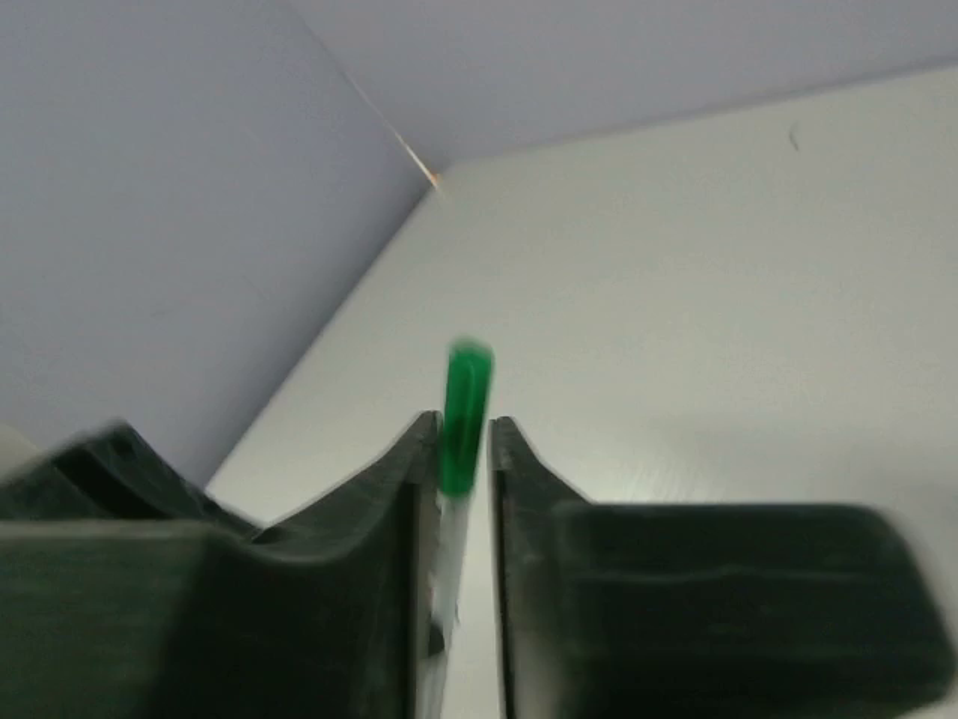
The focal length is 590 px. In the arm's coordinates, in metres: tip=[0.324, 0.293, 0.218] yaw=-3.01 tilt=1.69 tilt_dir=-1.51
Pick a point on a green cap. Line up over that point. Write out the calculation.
Green cap: at (467, 367)
Going straight down, the gripper lands at: (478, 421)
Gap right in the image ≈ 0.004 m
Gap up in the image ≈ 0.008 m
Image right, in the arm's axes = (cos(yaw), sin(yaw)) = (cos(-3.01), sin(-3.01)) = (-0.991, -0.131)
Image up, in the arm's axes = (-sin(yaw), cos(yaw)) = (0.131, -0.991)
Move = gap right × image right + gap up × image up = 0.004 × (-0.991, -0.131) + 0.008 × (0.131, -0.991) = (-0.003, -0.008) m
New position = tip + move = (0.324, 0.293) + (-0.003, -0.008) = (0.321, 0.285) m
Length of the move = √((-0.003)² + (-0.008)²) = 0.009 m
Lined up to begin with (within 0.02 m)? 0.009 < 0.02, so yes
